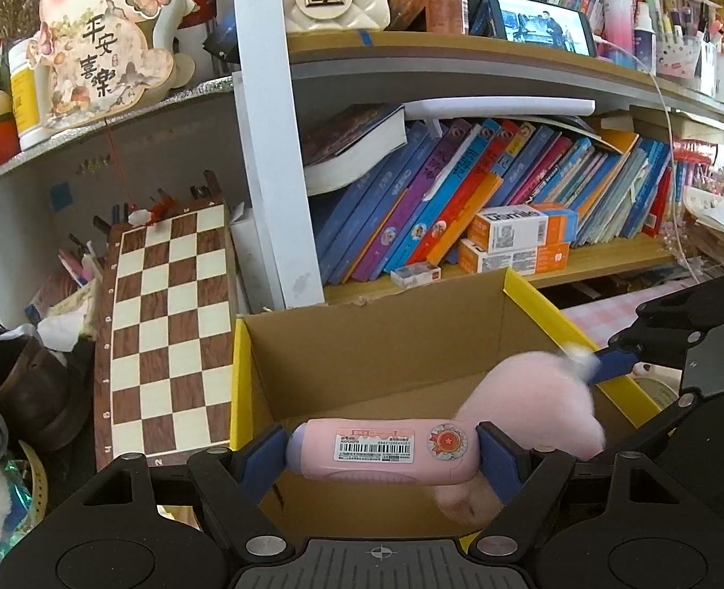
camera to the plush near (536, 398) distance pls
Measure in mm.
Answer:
168 millimeters
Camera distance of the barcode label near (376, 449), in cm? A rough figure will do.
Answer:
13 centimeters
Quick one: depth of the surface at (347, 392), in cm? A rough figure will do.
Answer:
36 centimeters
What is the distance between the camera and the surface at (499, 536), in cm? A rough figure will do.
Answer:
6 centimeters
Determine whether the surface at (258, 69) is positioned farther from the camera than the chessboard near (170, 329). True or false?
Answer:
false
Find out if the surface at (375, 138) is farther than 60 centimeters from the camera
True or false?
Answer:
false
